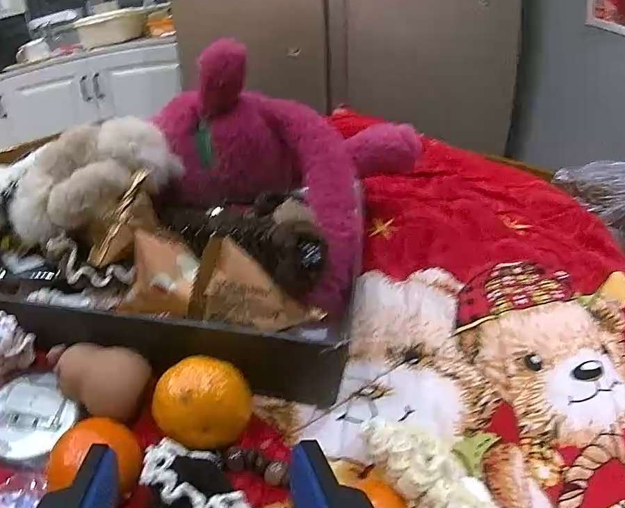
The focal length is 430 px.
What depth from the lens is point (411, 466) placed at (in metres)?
0.133

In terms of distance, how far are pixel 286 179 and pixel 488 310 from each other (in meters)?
0.147

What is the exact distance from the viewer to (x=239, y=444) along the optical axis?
0.555 ft

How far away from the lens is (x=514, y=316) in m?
0.243

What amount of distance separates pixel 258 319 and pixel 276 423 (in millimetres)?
48

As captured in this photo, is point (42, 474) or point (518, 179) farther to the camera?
point (518, 179)

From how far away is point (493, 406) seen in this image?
0.196 meters

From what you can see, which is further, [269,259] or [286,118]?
[286,118]

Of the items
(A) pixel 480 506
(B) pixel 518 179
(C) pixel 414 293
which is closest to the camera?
(A) pixel 480 506

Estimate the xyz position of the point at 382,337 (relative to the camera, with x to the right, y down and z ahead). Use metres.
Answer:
(0.039, 0.044, 0.231)

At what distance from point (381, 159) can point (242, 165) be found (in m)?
0.095

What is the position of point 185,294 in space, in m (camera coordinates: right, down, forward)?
(-0.064, 0.020, 0.209)

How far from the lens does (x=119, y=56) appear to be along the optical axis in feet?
4.545

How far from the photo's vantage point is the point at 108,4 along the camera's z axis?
1.409 metres

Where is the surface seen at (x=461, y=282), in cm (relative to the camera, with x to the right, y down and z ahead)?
(9.8, 1.5, 26.9)

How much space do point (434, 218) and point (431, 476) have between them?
23.2 cm

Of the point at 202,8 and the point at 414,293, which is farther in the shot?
the point at 202,8

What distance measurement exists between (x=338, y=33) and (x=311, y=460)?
3.590 feet

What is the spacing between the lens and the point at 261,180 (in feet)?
0.848

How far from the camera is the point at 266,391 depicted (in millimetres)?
192

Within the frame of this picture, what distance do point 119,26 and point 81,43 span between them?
19.6 centimetres

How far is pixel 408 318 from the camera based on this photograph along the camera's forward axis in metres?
0.243

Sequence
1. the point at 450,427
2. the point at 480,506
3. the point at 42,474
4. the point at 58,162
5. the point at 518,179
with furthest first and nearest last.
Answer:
the point at 518,179 → the point at 58,162 → the point at 450,427 → the point at 42,474 → the point at 480,506
